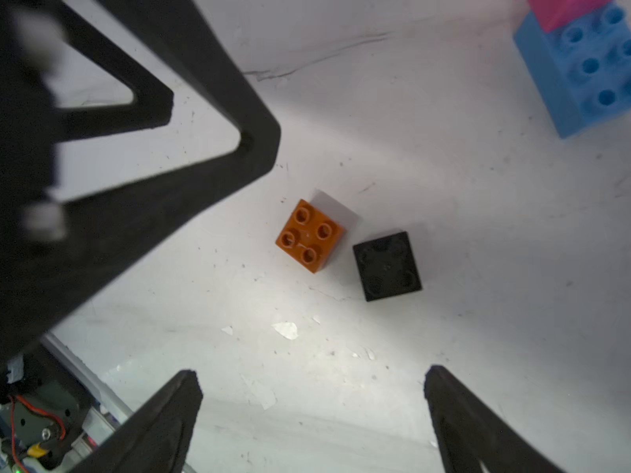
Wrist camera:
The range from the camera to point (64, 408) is 22 cm.
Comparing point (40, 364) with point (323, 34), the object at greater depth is point (40, 364).
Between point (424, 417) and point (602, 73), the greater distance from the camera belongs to point (424, 417).
